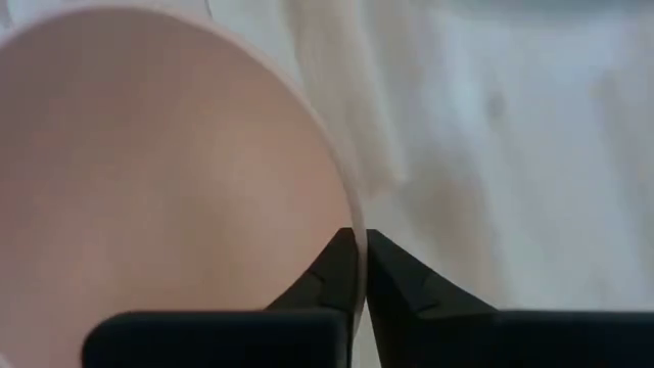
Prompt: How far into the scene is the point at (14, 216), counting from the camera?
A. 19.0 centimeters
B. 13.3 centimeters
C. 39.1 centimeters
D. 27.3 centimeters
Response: B. 13.3 centimeters

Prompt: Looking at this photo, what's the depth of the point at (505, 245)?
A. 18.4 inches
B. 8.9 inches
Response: B. 8.9 inches

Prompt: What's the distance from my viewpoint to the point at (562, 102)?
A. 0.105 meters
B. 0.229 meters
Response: B. 0.229 meters

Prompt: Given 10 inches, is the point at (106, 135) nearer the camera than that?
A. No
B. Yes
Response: B. Yes

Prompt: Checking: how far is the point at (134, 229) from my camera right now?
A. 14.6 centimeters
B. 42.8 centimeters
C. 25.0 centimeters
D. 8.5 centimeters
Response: A. 14.6 centimeters

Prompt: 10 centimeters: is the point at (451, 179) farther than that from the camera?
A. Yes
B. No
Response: A. Yes

